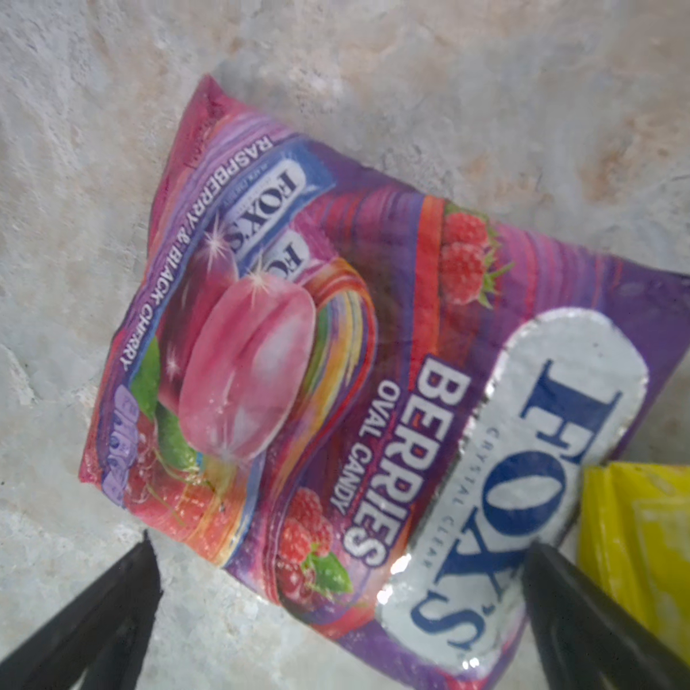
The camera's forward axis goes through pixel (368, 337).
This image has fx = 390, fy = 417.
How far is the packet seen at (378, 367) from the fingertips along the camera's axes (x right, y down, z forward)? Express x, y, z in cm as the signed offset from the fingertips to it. (0.9, -4.6, -0.2)
